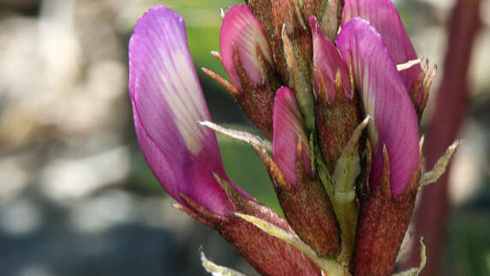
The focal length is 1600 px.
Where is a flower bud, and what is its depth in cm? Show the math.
Position in the image: (300, 178)
Endpoints: (279, 89), (324, 255)
Apparent size = sqrt((324 - 279)^2 + (255 - 89)^2) = 172 px
Real size: about 1.2 cm
Distance = focal length * real size / apparent size = 1600 * 1.2 / 172 = 11.2 cm
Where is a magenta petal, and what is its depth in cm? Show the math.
Position in the image: (172, 111)
Endpoints: (146, 13), (200, 205)
Apparent size = sqrt((200 - 146)^2 + (205 - 13)^2) = 199 px
Real size: about 1.4 cm
Distance = focal length * real size / apparent size = 1600 * 1.4 / 199 = 11.3 cm
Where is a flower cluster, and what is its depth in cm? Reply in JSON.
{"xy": [301, 115], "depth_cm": 11.0}
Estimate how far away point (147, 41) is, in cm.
11.1
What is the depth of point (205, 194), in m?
0.113
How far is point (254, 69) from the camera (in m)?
0.111
